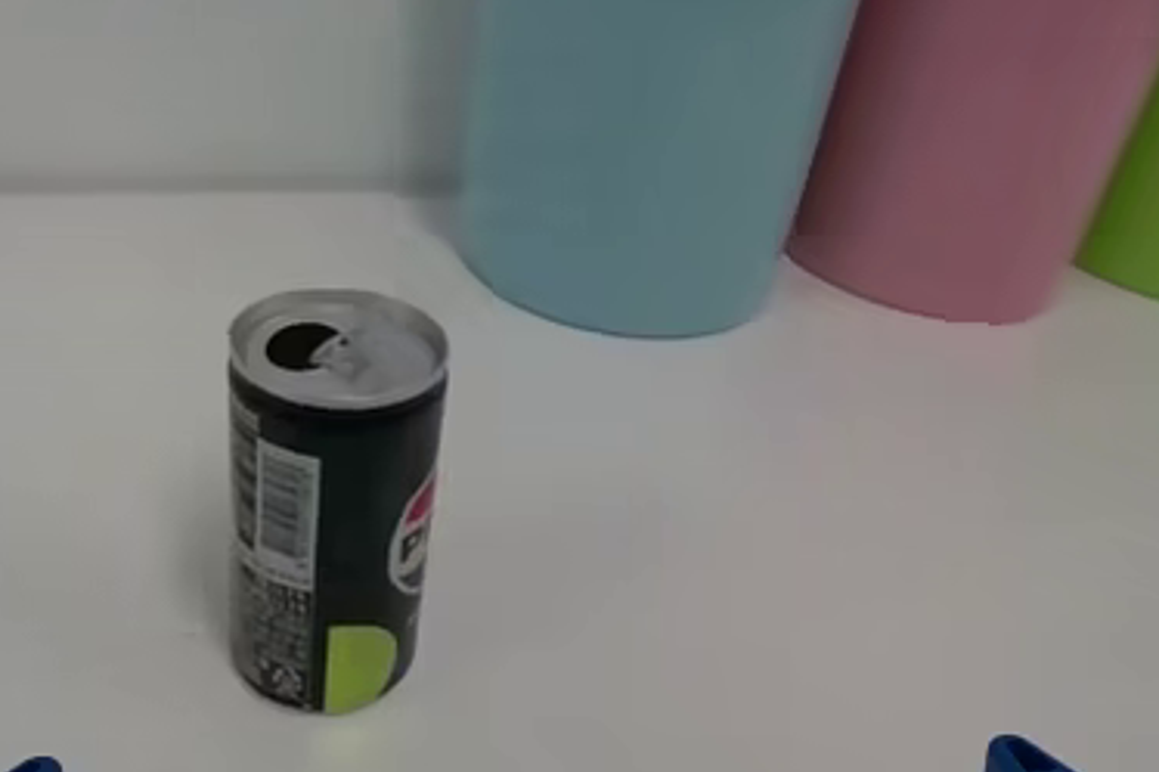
- What's the actual width across the can? Measure in cm. Leave out the unit.
= 5.0
- Which is nearer in depth, the light blue bin or the can?
= can
- What does the can measure lengthwise? Measure in cm. Leave out the unit.
= 11.3
